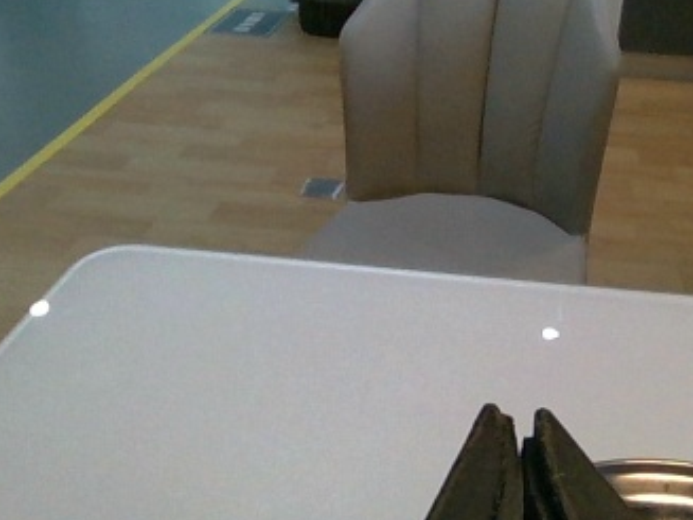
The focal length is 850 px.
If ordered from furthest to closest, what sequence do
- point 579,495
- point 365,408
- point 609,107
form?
point 609,107 → point 365,408 → point 579,495

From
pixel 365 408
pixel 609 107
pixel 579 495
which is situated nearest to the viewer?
pixel 579 495

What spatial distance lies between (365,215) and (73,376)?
2.979 ft

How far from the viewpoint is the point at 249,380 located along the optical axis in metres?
0.682

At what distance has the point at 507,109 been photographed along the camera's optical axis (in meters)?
1.464

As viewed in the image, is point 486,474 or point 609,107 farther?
point 609,107

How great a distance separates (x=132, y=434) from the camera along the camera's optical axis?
636 millimetres

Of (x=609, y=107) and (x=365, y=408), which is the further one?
(x=609, y=107)

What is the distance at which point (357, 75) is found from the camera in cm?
145.9

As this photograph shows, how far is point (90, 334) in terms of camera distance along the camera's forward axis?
74.6 centimetres

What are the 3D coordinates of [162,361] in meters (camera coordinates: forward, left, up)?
(0.709, 0.148, -0.083)

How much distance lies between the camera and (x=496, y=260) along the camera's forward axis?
1.393 m

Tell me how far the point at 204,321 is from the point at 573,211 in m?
0.866

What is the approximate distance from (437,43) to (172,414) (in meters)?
0.977

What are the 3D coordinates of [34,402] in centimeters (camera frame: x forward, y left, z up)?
(67.3, 23.5, -10.8)

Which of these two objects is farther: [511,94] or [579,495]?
[511,94]

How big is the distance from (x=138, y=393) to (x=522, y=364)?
0.996 feet

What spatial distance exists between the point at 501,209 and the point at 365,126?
292 mm

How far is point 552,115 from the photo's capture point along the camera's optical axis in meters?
1.405

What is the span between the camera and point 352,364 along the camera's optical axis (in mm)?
693

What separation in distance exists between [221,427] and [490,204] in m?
1.027

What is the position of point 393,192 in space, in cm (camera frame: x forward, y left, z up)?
(160.0, -9.0, 12.8)

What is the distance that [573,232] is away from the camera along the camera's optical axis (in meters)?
1.459
